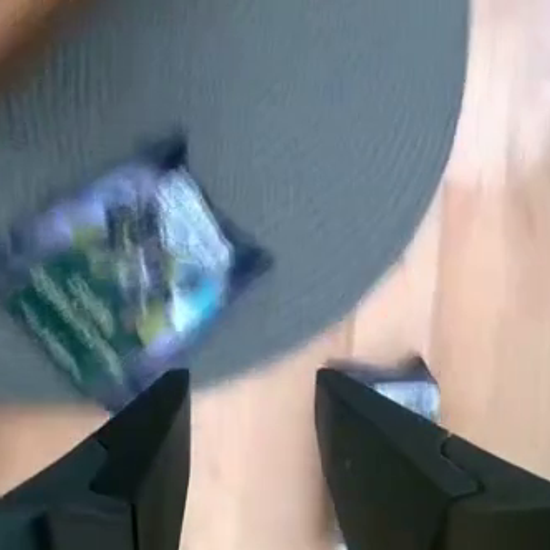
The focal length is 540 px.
Does the blue-green tea sachet have a width larger than 10 cm?

no

Depth of the blue-green tea sachet from the viewer? Roughly is fine.

16 cm

